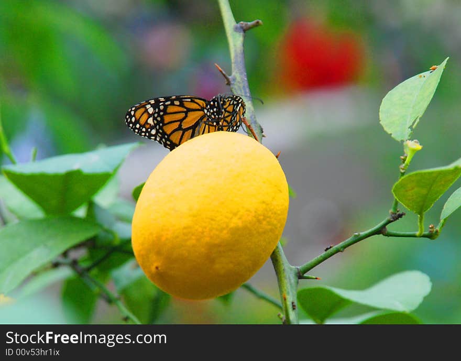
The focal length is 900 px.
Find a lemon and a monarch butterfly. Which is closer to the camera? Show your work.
Lemon: pixel (210, 215), depth ≈ 37.2 cm
Monarch butterfly: pixel (184, 117), depth ≈ 47.8 cm
Comparison: 37.2 < 47.8
Closer to the camera: lemon
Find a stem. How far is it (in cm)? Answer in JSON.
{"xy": [349, 243], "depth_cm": 39.4}
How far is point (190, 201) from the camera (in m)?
0.374
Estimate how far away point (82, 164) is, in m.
0.461
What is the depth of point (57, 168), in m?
0.460
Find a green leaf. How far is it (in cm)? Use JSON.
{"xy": [373, 296], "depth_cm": 44.0}
